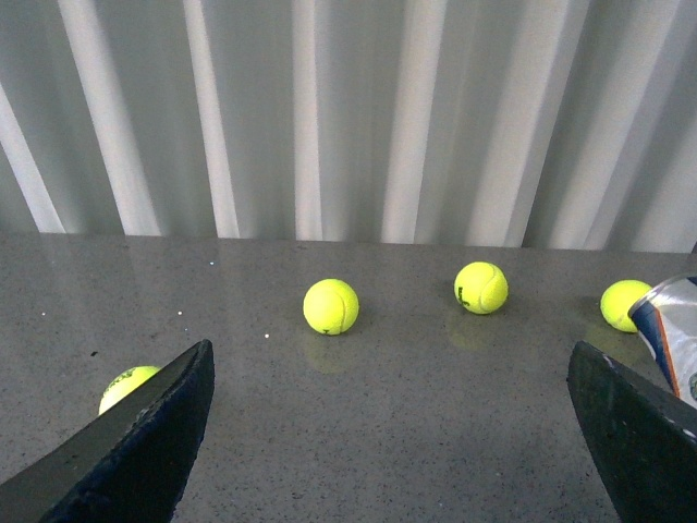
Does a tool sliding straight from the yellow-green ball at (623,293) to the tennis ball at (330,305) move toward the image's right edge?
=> No.
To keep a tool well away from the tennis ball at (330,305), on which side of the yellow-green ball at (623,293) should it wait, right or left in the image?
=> Right.
